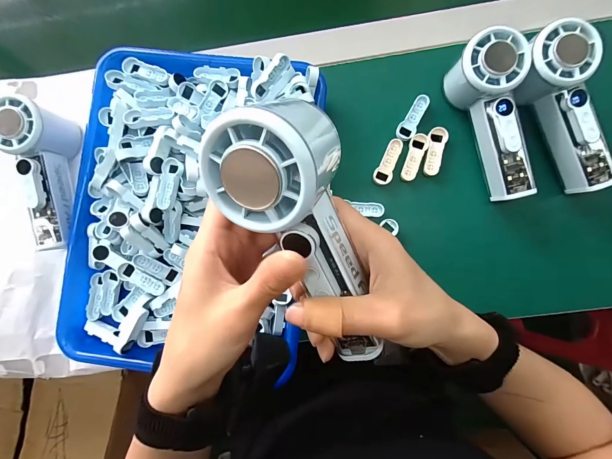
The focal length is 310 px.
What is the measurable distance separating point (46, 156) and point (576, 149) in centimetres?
52.4

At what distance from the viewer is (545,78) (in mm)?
271

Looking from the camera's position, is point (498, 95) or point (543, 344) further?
point (543, 344)

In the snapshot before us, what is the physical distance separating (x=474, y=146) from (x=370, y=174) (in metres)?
0.109

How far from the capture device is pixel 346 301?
15.7 centimetres

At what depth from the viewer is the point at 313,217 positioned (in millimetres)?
154

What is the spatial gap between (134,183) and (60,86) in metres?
0.207

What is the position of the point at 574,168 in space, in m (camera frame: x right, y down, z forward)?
(0.256, -0.058, 0.291)

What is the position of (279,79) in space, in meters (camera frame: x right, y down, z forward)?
(-0.027, -0.149, 0.303)

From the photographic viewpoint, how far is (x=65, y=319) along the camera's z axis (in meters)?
0.317

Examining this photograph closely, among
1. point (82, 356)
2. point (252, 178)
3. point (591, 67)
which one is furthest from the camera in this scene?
point (82, 356)

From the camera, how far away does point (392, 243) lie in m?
0.179

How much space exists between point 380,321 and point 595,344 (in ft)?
2.599

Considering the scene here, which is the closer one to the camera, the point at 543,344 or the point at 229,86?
the point at 229,86

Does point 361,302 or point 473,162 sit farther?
point 473,162

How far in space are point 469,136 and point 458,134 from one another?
0.039 ft

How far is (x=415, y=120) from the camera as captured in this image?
12.82 inches

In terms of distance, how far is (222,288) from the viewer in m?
0.167

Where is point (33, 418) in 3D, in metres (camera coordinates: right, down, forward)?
(-0.501, 0.347, 0.560)

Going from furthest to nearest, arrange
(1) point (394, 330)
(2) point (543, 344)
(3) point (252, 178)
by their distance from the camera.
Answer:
(2) point (543, 344) > (1) point (394, 330) > (3) point (252, 178)

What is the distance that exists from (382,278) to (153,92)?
0.308m

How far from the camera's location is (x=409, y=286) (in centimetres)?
16.8

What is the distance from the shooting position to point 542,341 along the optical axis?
2.449 feet
